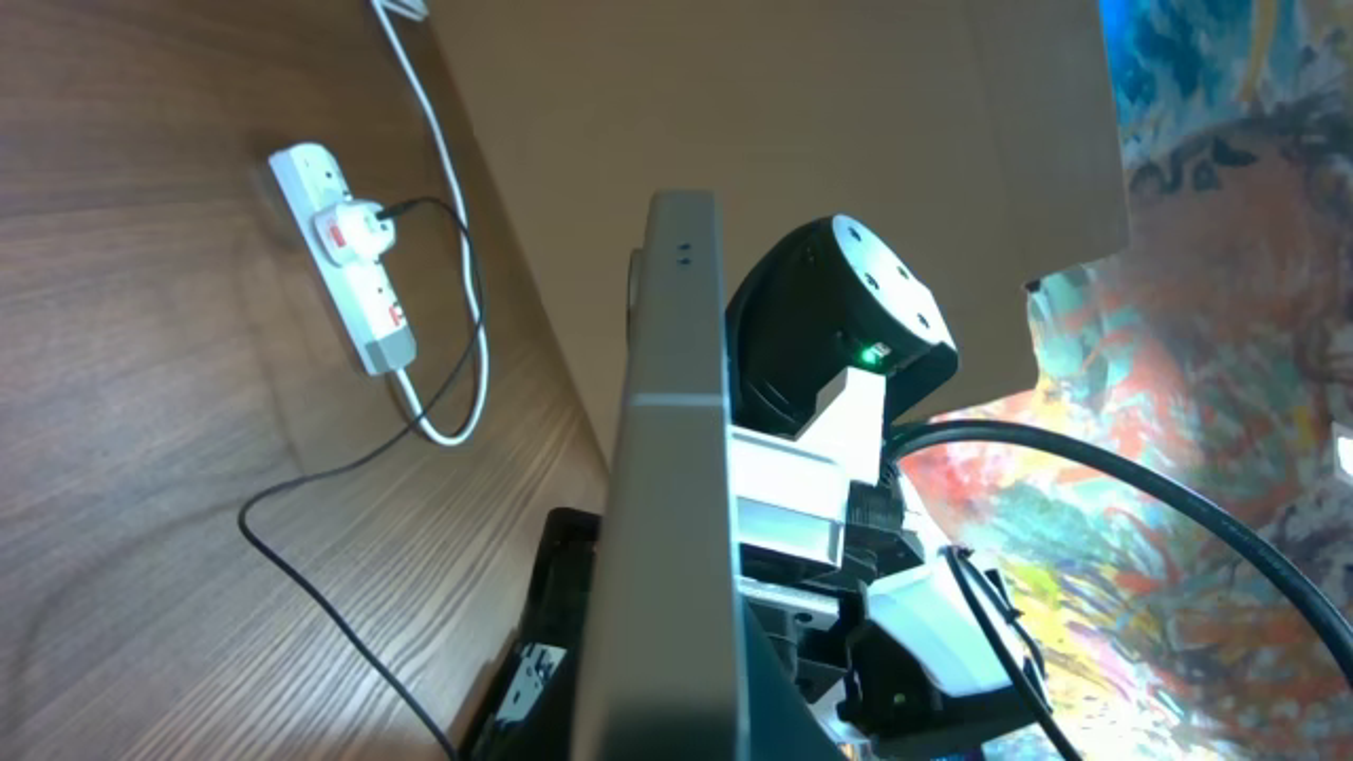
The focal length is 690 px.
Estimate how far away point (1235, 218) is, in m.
2.133
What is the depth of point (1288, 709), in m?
2.738
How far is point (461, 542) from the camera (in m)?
0.683
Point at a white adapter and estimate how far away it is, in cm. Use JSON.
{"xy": [345, 233], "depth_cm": 55.6}
